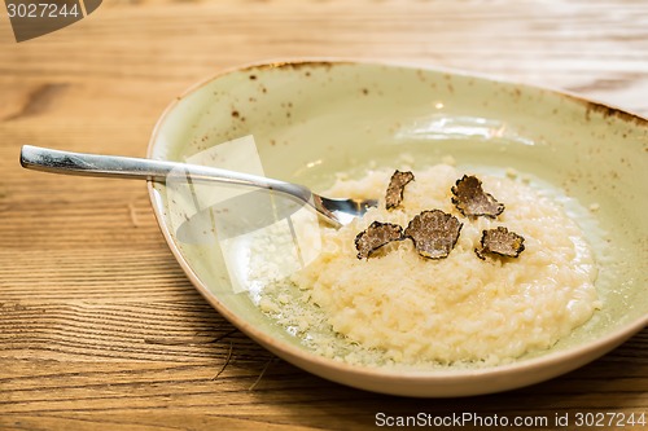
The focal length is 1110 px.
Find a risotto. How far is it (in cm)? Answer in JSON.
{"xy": [451, 284], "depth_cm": 49.1}
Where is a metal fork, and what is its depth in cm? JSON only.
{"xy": [192, 171], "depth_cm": 54.1}
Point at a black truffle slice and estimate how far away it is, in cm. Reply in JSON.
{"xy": [433, 233], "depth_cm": 51.2}
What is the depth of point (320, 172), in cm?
61.4
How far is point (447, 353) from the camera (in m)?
0.473
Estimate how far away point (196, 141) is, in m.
0.584
